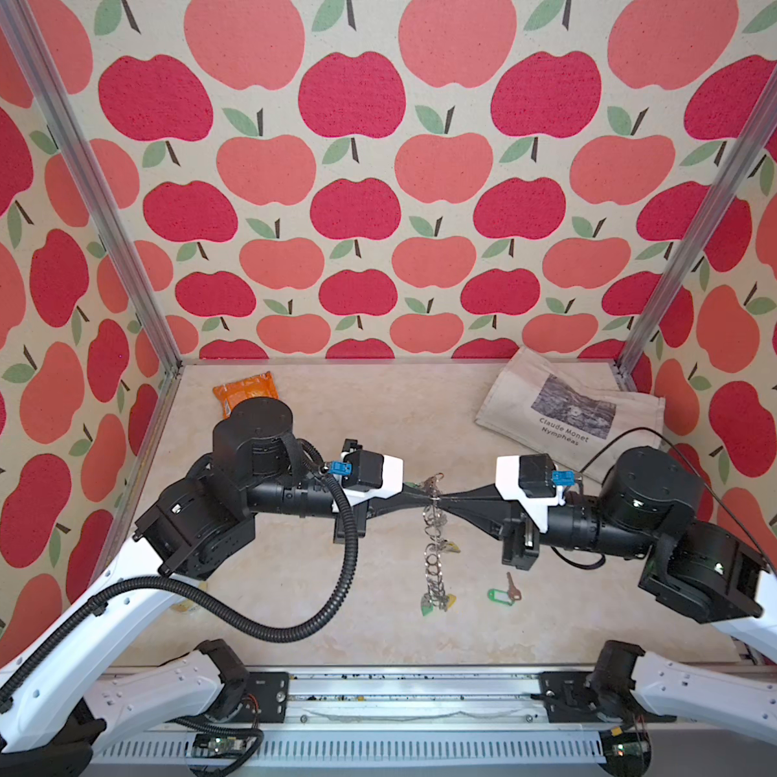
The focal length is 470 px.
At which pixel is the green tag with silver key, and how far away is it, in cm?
(508, 597), 84.9 cm
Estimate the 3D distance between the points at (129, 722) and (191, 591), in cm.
26.0
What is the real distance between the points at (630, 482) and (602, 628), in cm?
55.7
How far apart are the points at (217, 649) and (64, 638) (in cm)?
32.6
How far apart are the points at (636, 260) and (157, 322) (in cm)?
112.8
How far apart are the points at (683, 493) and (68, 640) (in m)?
0.523
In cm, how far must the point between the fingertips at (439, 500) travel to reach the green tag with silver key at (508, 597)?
44.6
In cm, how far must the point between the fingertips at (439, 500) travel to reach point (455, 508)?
1.9
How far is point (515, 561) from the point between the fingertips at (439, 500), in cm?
9.7
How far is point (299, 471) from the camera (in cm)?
48.1
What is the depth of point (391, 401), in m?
1.158
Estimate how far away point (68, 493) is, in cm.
86.5
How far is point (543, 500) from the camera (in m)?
0.517
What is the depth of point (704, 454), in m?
0.964
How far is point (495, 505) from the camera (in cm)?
47.4
